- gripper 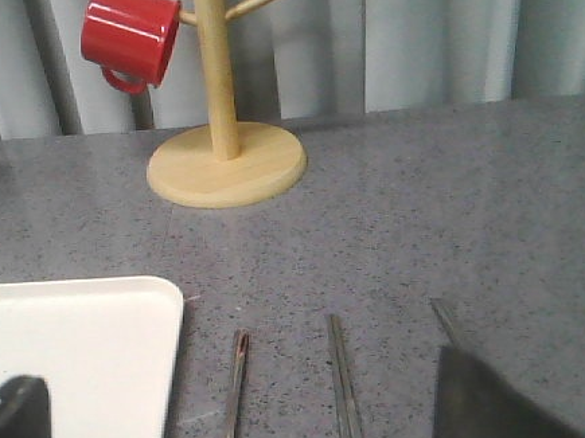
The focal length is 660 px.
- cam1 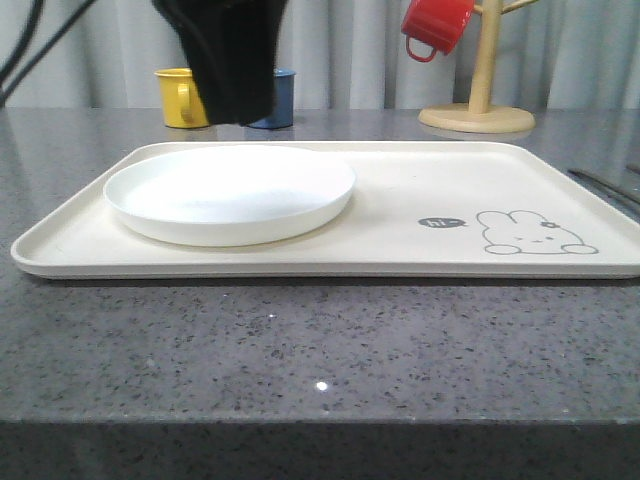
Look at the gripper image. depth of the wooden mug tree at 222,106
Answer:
588 mm
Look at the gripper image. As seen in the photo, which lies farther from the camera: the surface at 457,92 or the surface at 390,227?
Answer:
the surface at 457,92
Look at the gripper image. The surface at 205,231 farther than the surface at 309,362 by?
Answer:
126 mm
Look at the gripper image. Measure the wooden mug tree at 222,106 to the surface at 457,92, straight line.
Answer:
269 mm
